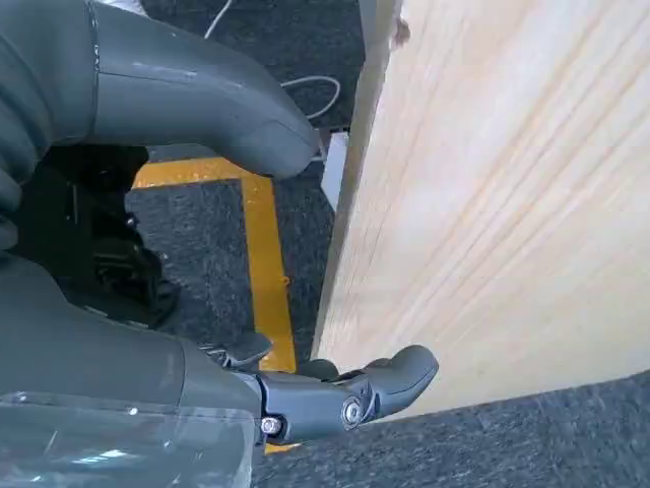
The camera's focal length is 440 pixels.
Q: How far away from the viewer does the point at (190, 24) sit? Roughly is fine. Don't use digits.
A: One hundred fourteen centimetres
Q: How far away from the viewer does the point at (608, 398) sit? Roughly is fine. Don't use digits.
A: Seventy-five centimetres
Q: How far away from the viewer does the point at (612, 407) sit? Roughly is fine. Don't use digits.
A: Seventy-four centimetres
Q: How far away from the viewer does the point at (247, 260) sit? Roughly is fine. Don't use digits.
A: Eighty-two centimetres
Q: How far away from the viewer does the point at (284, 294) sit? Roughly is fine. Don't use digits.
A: Seventy-nine centimetres
